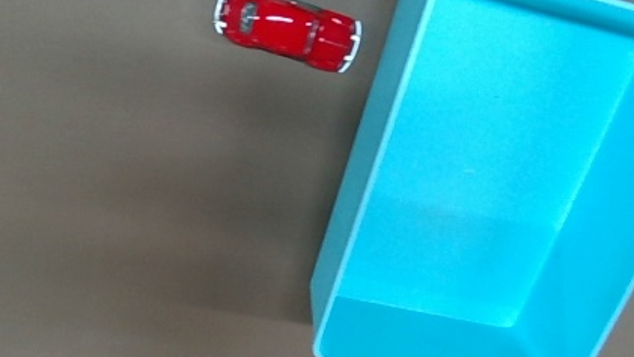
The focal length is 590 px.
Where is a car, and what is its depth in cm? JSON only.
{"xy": [262, 18], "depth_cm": 44.3}
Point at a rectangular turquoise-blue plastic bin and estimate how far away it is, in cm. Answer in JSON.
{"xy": [542, 119], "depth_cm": 51.4}
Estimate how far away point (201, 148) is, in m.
0.514
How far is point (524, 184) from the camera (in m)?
0.538
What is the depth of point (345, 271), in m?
0.567
